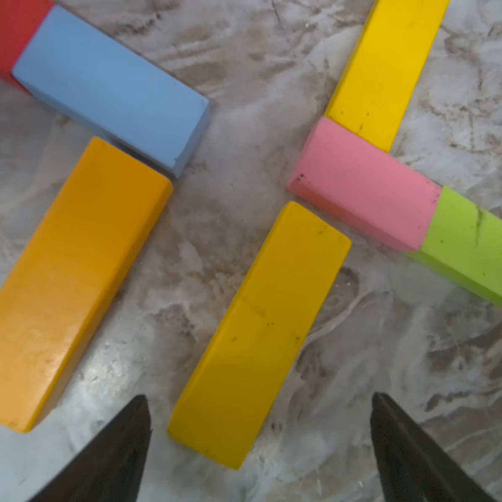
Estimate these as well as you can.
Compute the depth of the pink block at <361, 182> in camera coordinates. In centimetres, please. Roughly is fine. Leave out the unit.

11

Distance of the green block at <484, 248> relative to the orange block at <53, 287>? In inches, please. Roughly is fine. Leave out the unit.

7

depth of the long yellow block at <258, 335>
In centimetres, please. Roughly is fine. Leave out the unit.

10

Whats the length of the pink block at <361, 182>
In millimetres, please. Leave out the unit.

61

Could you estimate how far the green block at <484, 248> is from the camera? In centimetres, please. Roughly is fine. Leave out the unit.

12

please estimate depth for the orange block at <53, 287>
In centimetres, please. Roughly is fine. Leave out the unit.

9

